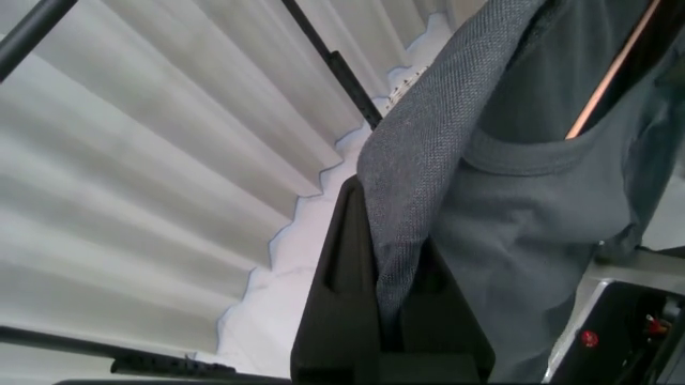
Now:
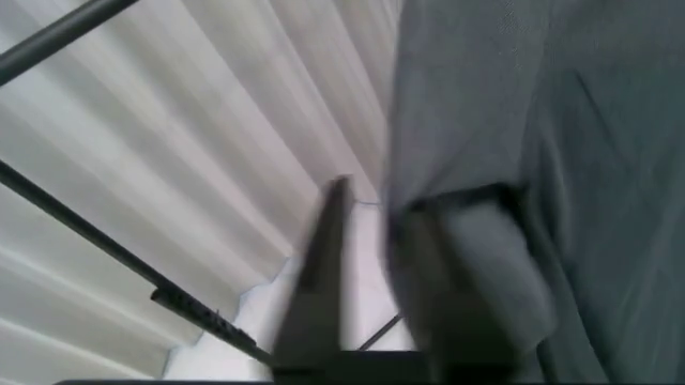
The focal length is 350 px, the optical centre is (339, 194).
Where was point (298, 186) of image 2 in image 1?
[237, 203]
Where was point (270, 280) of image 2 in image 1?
[240, 299]
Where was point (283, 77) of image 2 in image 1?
[185, 105]
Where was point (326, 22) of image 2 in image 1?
[211, 39]
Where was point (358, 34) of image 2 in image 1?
[246, 41]
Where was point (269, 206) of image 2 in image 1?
[215, 231]
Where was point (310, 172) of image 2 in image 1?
[245, 186]
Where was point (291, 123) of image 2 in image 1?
[210, 146]
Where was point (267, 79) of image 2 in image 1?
[169, 112]
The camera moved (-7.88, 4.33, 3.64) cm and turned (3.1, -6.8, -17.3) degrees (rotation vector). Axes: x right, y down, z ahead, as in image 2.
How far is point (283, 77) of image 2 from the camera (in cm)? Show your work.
Same point in image 1: (185, 105)
Lens distortion: small
Without the rotation = (185, 105) rotated by (-3.1, 6.8, 17.3) degrees = (262, 94)
Shift in x = 262 - 283 = -21 px
Pixels from centre = 262 - 339 = -77 px
Depth = (focal length * move right - pixels from centre * move ahead) / shift = (350 * (-7.88) - (-77) * 3.64) / (-21) = (-2758 - (-280.28)) / (-21) = -2477.72 / (-21) = 118.0 cm
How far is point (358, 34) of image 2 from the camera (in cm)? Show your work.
Same point in image 1: (246, 41)
Lens distortion: small
Without the rotation = (246, 41) rotated by (-3.1, 6.8, 17.3) degrees = (335, 51)
Shift in x = 335 - 358 = -23 px
Pixels from centre = 335 - 339 = -4 px
Depth = (focal length * move right - pixels from centre * move ahead) / shift = (350 * (-7.88) - (-4) * 3.64) / (-23) = (-2758 - (-14.56)) / (-23) = -2743.44 / (-23) = 119.3 cm
